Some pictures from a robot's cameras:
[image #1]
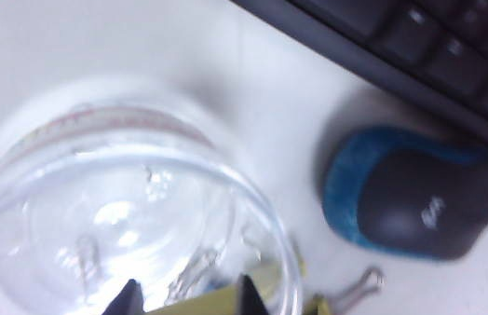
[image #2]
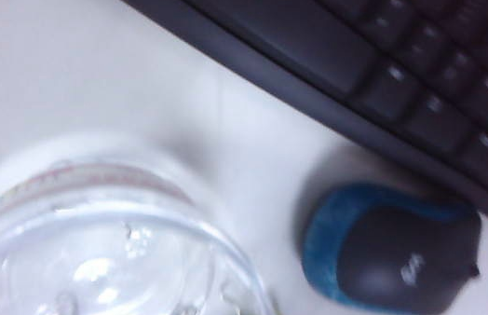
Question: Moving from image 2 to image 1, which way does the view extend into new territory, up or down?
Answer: down

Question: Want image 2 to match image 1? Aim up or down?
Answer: down

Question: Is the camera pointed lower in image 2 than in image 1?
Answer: no

